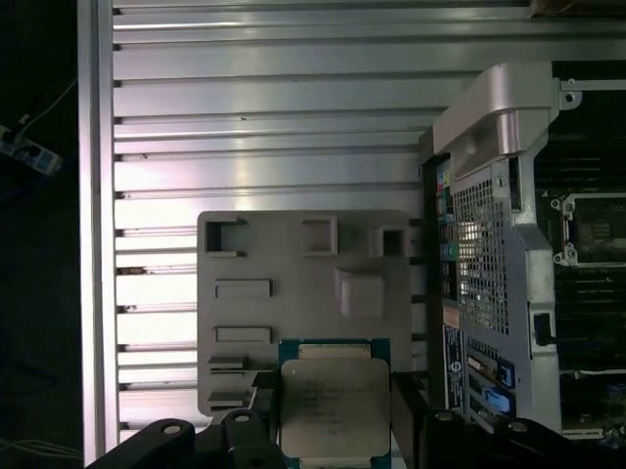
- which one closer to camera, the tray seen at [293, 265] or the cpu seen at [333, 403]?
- the cpu
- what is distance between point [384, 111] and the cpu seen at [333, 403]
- about 33.6 centimetres
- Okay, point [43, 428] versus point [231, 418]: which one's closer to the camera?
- point [231, 418]
